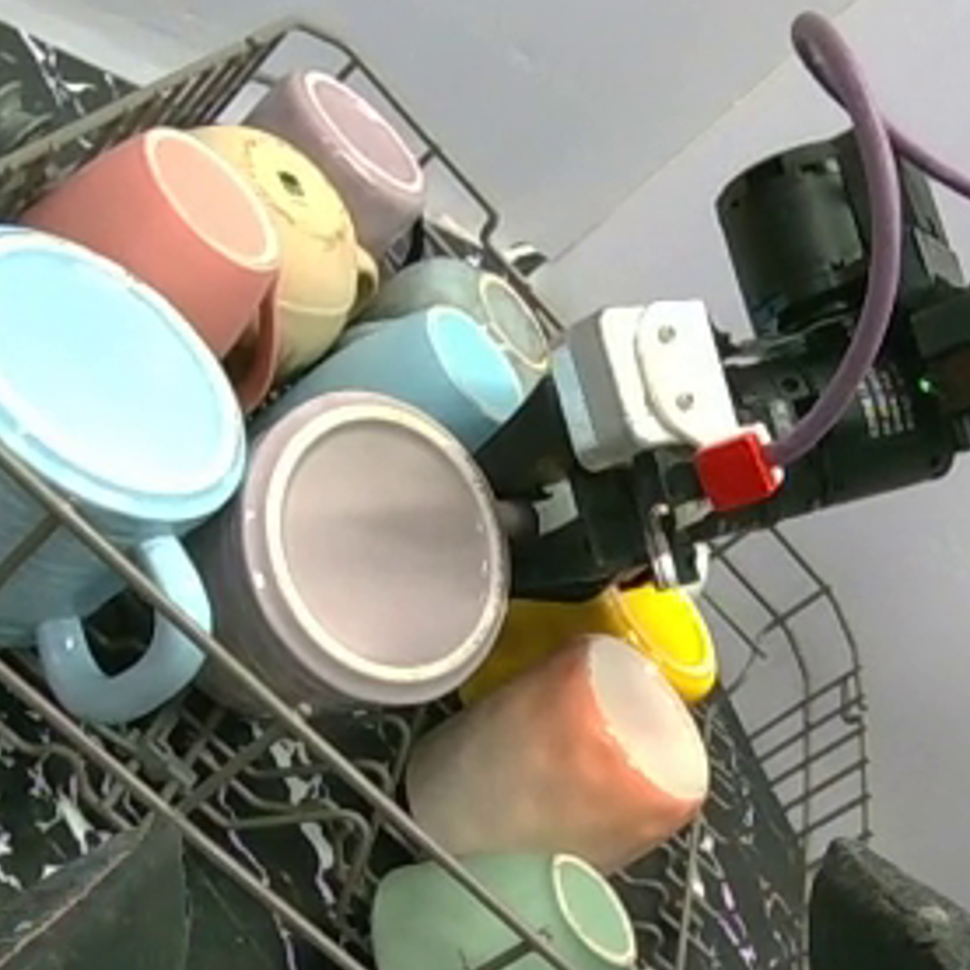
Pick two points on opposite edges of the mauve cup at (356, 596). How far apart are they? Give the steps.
Actual span ≈ 10.4 cm
Opposite edges: (345, 394), (362, 705)
Apparent span = sqrt((362 - 345)^2 + (705 - 394)^2) = 311 px
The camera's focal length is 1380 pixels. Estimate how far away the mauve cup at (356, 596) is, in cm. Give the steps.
Distance from the camera = focal length * actual span / apparent span = 1380 * 10.4 / 311 = 46.1 cm
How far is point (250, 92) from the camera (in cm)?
74.4
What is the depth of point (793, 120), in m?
0.908
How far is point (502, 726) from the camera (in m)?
0.510
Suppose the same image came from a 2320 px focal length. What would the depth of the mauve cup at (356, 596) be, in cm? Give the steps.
Distance from the camera = focal length * actual span / apparent span = 2320 * 10.4 / 311 = 77.6 cm
